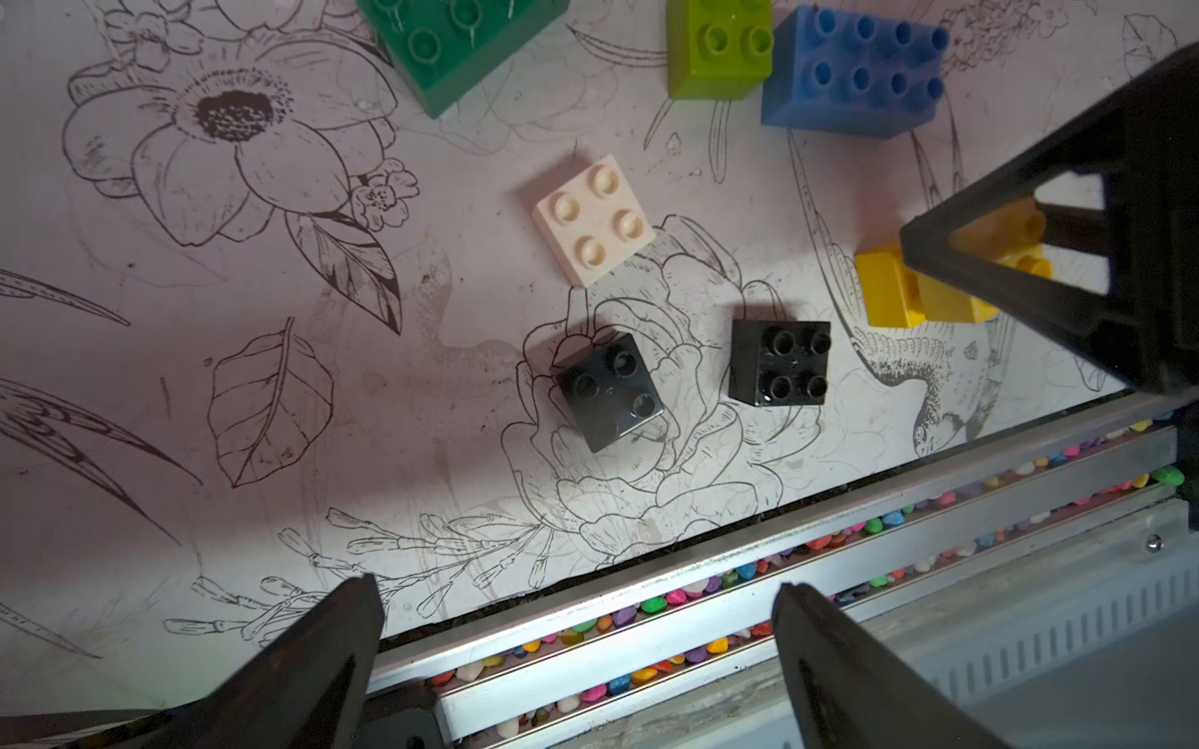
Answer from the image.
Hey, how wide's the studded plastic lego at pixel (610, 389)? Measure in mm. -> 32 millimeters
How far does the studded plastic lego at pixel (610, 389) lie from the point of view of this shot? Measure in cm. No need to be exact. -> 15 centimeters
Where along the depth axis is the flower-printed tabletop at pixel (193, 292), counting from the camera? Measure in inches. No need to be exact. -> 6 inches
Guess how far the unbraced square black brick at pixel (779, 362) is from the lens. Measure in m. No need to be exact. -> 0.16 meters
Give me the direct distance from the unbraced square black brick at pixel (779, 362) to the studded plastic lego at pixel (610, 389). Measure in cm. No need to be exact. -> 7 centimeters
